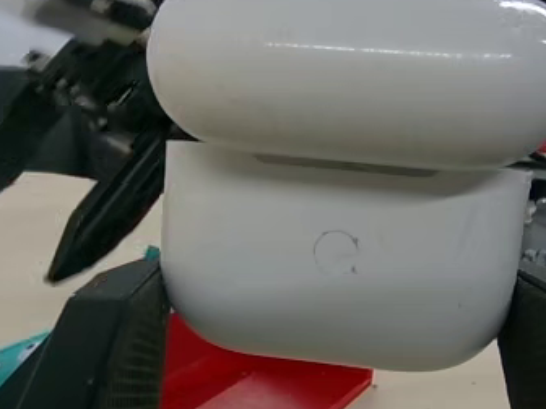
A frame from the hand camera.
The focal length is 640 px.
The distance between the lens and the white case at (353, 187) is 8.6 cm.
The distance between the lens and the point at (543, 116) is 7.5 cm.
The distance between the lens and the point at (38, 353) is 7.1 cm.
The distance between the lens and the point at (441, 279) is 8.4 cm.
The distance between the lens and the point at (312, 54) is 7.6 cm.
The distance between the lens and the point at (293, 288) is 8.7 cm.
